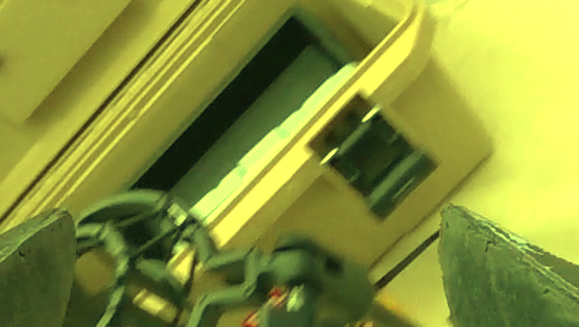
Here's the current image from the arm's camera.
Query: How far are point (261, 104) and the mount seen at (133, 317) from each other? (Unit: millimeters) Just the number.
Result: 429
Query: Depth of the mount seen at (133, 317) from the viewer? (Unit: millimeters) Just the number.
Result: 204
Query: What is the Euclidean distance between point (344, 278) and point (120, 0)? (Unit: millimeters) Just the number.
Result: 454
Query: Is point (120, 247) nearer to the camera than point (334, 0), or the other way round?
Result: point (120, 247)
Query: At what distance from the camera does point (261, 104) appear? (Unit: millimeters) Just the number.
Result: 618
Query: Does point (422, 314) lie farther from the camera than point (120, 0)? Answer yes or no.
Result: No.
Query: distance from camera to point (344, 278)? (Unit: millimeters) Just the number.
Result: 198
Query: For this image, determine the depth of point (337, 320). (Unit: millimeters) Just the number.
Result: 197
